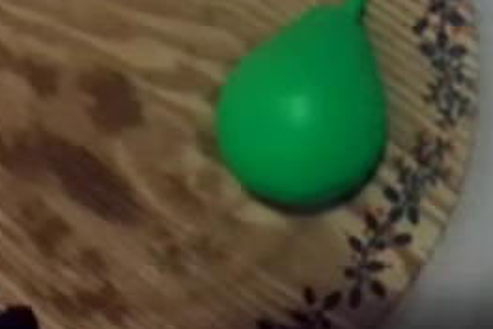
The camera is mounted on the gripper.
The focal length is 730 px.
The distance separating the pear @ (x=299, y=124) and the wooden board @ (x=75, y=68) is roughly 149 millimeters.
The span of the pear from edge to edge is 68 millimeters.
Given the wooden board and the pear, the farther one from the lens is the wooden board.
